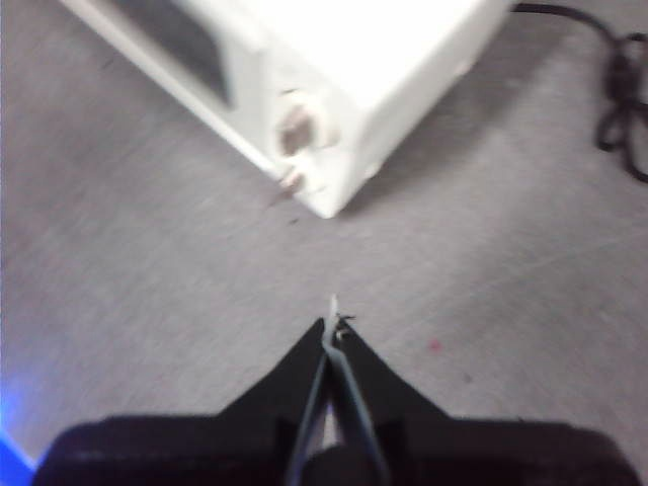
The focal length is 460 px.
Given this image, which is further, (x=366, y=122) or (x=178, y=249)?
(x=178, y=249)

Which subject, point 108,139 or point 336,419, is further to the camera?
point 108,139

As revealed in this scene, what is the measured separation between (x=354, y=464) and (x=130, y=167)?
36.5 cm

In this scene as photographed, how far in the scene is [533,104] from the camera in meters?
0.44

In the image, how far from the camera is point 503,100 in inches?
17.36

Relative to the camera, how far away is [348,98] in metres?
0.20

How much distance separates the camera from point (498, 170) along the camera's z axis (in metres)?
0.42

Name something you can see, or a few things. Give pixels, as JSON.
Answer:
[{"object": "cord", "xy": [618, 91]}]

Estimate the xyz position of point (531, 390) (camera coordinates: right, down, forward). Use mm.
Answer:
(164, 123, 378)

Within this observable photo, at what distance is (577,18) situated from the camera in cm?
47.3

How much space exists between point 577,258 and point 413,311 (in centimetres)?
16.0

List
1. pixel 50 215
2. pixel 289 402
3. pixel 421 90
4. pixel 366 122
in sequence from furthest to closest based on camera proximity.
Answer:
pixel 50 215
pixel 421 90
pixel 366 122
pixel 289 402

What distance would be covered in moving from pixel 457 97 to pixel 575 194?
0.14 m

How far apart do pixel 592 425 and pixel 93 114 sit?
491 millimetres

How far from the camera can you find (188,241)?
1.231 ft

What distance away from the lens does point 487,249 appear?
0.40 metres

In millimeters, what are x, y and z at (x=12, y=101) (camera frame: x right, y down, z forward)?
(-269, -118, 384)

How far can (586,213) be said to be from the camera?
1.387ft
